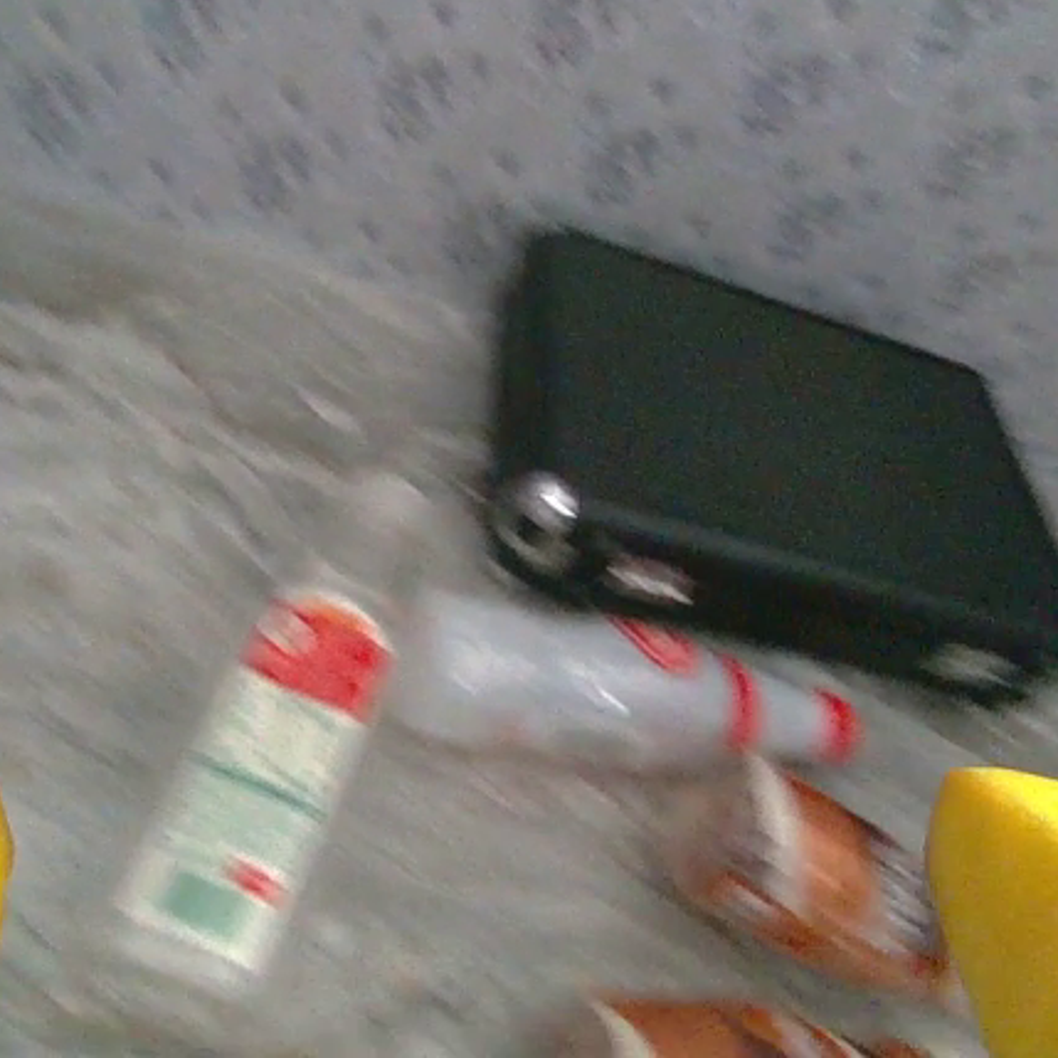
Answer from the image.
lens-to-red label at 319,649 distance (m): 0.317
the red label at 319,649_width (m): 0.044
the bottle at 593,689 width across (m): 0.057
